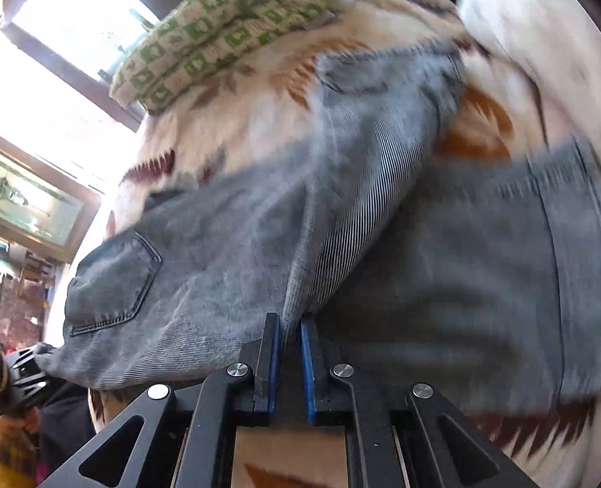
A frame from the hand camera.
How far is the surface at (x=491, y=231) located from the back pocket located at (x=113, y=284)? Reply in plain English.
distance from the surface at (x=491, y=231) to the back pocket located at (x=113, y=284) is roughly 0.332 meters

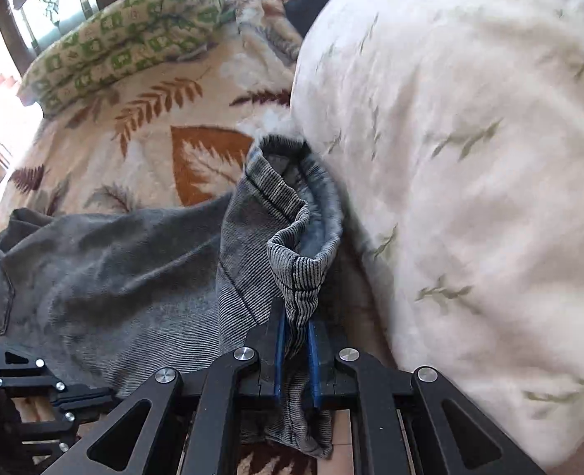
How far is the surface at (x=193, y=88) located from the surface at (x=255, y=389)? Reply in plain English.
distance from the surface at (x=193, y=88) to the surface at (x=255, y=389) is roughly 0.389 meters

